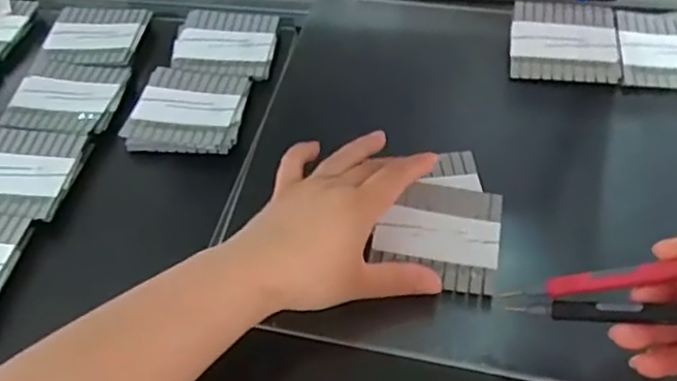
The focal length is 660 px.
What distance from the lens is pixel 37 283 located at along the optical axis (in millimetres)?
427

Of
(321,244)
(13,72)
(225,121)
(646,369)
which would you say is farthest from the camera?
(13,72)

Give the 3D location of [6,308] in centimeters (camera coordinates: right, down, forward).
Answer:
(-20.6, 7.3, 40.7)

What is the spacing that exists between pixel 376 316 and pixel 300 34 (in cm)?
27.1

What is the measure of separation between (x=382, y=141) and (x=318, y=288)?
4.76 inches

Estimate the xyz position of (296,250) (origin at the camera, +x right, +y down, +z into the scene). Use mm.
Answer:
(-23, 33, 359)

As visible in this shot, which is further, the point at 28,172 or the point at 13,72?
the point at 13,72

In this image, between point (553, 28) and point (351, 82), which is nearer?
point (553, 28)

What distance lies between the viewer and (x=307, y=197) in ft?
1.219

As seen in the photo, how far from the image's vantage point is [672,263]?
32.0 cm

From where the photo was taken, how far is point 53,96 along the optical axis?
1.633 feet

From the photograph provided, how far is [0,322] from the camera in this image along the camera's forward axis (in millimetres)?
401

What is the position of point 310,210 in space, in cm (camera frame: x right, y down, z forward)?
(-1.6, 1.1, 36.9)

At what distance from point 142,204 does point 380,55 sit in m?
0.243

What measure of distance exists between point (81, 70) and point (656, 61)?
0.441 meters

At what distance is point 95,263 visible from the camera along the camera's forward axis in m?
0.460

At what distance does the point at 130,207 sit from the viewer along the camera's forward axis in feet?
1.580

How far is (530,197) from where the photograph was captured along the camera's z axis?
61.6cm

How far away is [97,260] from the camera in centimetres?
46.1

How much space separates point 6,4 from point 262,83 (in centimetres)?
24.5

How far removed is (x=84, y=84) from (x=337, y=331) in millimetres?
278

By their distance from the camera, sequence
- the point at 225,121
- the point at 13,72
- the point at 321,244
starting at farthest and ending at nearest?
the point at 13,72
the point at 225,121
the point at 321,244
